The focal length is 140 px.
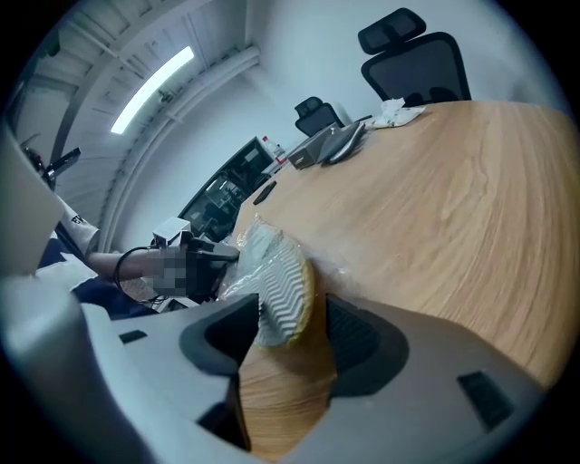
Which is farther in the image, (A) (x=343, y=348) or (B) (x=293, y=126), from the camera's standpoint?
(B) (x=293, y=126)

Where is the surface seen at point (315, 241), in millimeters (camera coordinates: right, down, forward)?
(34, 14, 178)

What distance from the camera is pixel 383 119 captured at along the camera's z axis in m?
0.280

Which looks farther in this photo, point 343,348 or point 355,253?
point 355,253

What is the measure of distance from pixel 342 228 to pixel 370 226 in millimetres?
35

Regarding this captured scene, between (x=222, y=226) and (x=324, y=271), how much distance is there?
3172 mm

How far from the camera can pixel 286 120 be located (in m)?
2.245

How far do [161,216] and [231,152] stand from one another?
206.9 centimetres

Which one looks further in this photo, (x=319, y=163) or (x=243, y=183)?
(x=243, y=183)

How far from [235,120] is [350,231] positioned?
9.921 feet

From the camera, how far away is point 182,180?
2.249 meters

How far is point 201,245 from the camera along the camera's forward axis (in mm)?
252

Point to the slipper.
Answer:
(276, 273)

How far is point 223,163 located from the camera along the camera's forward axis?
235.1 cm

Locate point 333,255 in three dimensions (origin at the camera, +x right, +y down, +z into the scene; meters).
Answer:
(0.047, 0.026, 0.143)

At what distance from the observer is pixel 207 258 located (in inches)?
9.39

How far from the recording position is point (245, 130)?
2.192 meters

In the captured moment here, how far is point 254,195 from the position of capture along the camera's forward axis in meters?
0.842
